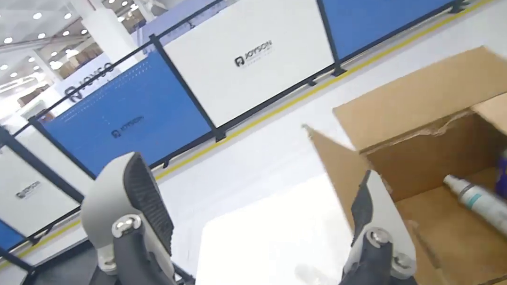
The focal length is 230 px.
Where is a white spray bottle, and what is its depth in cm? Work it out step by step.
Pixel: (485, 205)
Edge pixels: (477, 214), (492, 193)
Span in the image = sqrt((492 - 477)^2 + (214 - 193)^2) = 26 px
Real span ≈ 4.0 cm
Depth = focal length * real span / span in the image = 230 * 4.0 / 26 = 35.4 cm
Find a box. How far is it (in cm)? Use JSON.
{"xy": [415, 109], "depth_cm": 37.3}
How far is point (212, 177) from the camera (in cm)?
204.2
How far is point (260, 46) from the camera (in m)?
2.179
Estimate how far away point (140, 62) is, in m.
2.057
